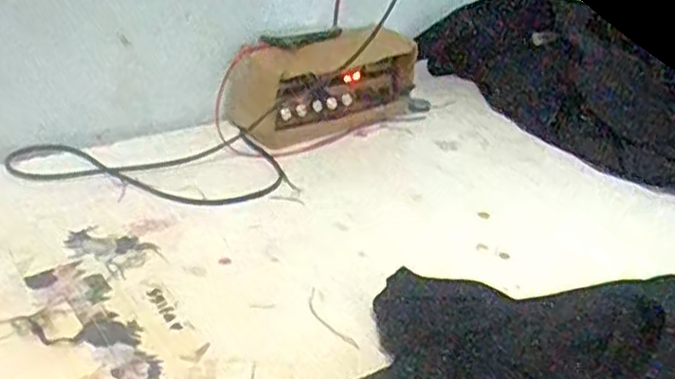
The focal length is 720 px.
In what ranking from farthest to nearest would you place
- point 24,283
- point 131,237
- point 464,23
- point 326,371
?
point 464,23, point 131,237, point 24,283, point 326,371

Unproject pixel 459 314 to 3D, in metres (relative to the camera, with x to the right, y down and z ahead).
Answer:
(0.071, 0.073, 0.420)

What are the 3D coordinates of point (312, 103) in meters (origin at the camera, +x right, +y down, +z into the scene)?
(-0.024, -0.082, 0.687)

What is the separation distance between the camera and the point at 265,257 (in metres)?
0.527

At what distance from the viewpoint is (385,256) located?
21.21 inches

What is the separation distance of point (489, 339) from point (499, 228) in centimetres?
18.4

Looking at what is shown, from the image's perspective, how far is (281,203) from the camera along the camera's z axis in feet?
1.924

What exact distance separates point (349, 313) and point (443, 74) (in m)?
0.457

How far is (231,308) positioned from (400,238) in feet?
0.493

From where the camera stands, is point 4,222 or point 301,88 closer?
point 4,222

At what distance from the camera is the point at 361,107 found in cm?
72.8

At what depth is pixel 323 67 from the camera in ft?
2.217

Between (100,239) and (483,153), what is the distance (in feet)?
1.180

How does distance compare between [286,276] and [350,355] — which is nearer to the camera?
[350,355]

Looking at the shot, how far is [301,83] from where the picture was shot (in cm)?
66.5

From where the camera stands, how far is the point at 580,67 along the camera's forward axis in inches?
28.24

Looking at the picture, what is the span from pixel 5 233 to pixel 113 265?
9.4 centimetres

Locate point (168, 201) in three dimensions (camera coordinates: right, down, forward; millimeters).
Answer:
(-137, 10, 581)

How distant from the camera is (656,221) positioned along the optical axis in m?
0.606

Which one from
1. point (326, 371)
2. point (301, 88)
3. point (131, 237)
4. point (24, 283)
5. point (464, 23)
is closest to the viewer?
point (326, 371)

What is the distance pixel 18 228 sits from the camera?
529mm

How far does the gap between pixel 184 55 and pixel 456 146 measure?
273mm

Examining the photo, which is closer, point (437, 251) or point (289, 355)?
point (289, 355)
